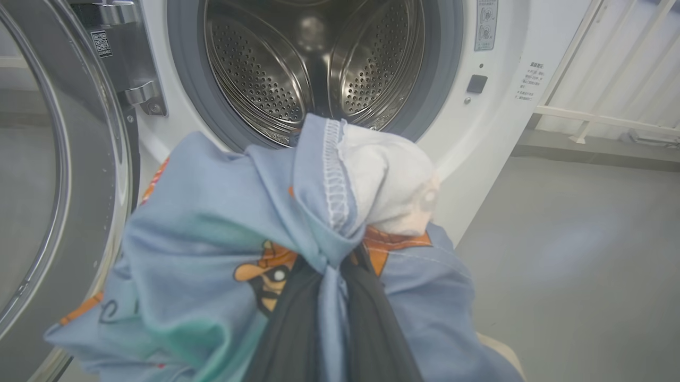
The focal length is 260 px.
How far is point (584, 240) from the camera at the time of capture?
0.798 m

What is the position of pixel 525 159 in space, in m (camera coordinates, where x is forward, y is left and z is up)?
(1.240, -0.920, 0.125)

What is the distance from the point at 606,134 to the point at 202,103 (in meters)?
1.787

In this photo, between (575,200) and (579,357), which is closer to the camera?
(579,357)

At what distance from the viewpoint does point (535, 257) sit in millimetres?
709

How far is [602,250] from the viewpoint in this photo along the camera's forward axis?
30.32 inches

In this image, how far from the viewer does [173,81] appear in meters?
0.278

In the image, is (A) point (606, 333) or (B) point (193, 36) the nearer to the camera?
(B) point (193, 36)

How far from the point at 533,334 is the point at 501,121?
0.485m

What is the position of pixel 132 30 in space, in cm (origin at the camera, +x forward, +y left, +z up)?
(23.1, 19.1, 14.5)

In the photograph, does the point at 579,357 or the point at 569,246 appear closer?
the point at 579,357

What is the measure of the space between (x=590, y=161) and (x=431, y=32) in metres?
1.498

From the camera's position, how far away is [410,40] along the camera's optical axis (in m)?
0.331

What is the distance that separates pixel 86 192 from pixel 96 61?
99 millimetres

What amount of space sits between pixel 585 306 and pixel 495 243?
0.788 ft

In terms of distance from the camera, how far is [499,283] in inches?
24.47

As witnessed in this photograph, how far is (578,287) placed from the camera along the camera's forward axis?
2.102 feet

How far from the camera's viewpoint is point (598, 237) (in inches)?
32.17

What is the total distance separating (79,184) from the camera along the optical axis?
17.8 centimetres

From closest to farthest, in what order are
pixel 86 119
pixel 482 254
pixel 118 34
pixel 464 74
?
pixel 86 119 → pixel 118 34 → pixel 464 74 → pixel 482 254

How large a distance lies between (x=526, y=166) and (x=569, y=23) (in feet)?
3.609

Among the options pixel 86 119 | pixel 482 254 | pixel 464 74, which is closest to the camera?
pixel 86 119

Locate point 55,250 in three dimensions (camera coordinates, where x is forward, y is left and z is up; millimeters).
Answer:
(178, 206, -48)
